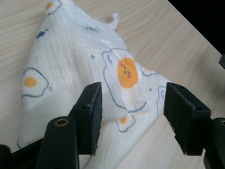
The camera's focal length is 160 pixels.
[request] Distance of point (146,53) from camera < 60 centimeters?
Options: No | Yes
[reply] Yes
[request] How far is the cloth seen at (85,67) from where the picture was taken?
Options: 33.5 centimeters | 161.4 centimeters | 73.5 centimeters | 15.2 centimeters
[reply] 15.2 centimeters
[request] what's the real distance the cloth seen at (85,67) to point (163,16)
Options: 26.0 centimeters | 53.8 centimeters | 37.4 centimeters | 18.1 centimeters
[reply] 26.0 centimeters
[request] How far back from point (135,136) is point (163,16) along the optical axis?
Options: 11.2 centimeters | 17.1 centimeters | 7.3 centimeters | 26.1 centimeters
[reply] 17.1 centimeters
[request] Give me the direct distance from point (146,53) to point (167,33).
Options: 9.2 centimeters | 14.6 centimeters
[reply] 9.2 centimeters
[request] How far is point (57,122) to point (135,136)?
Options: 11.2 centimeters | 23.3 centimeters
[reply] 11.2 centimeters
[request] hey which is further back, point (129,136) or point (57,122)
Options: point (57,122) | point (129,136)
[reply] point (129,136)
